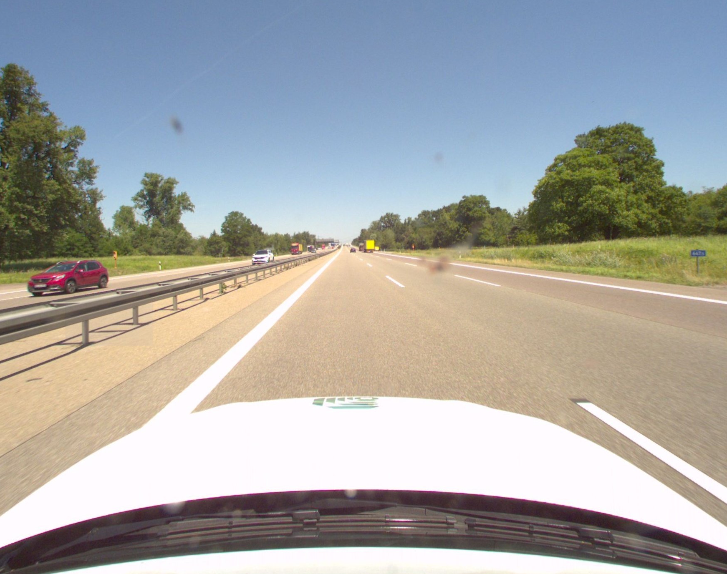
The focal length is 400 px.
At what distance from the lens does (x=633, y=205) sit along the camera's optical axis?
1918 inches

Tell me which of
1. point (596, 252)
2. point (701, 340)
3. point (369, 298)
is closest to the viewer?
point (701, 340)

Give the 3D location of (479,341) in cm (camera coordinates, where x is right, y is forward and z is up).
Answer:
(183, 673, -83)

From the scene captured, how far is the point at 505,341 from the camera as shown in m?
6.59

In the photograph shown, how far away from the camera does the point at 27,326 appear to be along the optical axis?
16.6 feet

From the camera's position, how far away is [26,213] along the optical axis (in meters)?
38.7

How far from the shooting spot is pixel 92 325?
27.9 feet

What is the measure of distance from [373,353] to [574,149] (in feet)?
184

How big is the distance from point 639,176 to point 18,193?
7149 centimetres

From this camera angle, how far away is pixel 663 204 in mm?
53934

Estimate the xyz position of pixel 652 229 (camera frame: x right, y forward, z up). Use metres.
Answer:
(35.46, 51.61, 7.19)

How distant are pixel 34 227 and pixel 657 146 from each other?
75.3 m

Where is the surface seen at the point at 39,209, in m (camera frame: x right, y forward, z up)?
(-34.03, 39.76, 7.94)

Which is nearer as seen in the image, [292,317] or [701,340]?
[701,340]

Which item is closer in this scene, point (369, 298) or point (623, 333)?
point (623, 333)

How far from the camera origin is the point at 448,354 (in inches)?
227

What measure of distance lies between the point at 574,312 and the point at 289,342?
21.9 ft

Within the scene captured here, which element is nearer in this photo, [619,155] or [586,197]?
[586,197]

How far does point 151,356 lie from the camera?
573 centimetres

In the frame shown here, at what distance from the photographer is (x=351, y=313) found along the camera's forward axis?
9.45 meters

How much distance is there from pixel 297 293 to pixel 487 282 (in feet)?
26.9

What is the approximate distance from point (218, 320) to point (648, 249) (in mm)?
28904

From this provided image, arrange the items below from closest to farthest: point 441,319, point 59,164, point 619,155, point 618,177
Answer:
point 441,319
point 59,164
point 619,155
point 618,177
